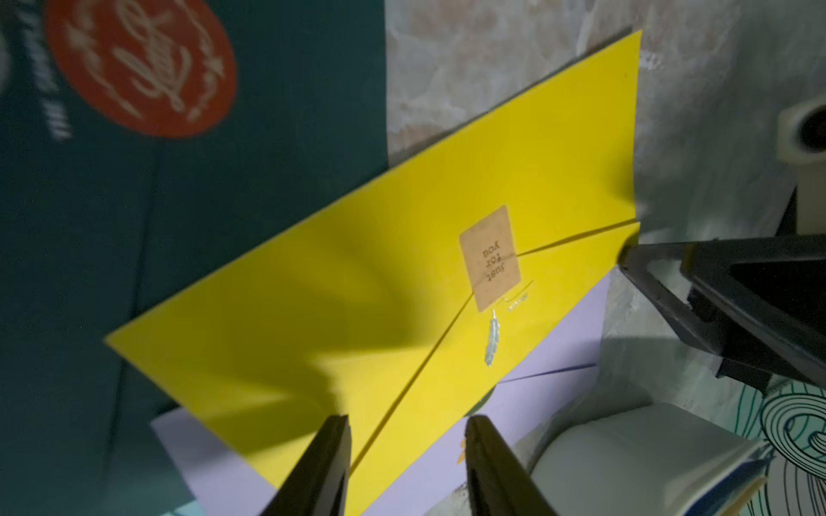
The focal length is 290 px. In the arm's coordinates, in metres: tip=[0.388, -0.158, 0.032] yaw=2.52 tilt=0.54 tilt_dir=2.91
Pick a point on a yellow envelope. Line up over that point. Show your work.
Yellow envelope: at (340, 321)
Spot straight below the gripper: (380, 385)
Error right in the image ≈ -0.014 m
Error up in the image ≈ 0.030 m
Image right, in the arm's axes = (cos(yaw), sin(yaw)) = (cos(2.52), sin(2.52)) = (-0.813, 0.582)
Image up, in the arm's axes = (-sin(yaw), cos(yaw)) = (-0.582, -0.813)
Move = error right × image right + error up × image up = -0.014 × (-0.813, 0.582) + 0.030 × (-0.582, -0.813) = (-0.006, -0.033) m
Target = tip + move = (0.388, -0.158) + (-0.006, -0.033) = (0.382, -0.191) m
Length of the move = √((-0.006)² + (-0.033)²) = 0.034 m
Lined up to begin with (within 0.02 m)? 0.034 ≥ 0.02, so no
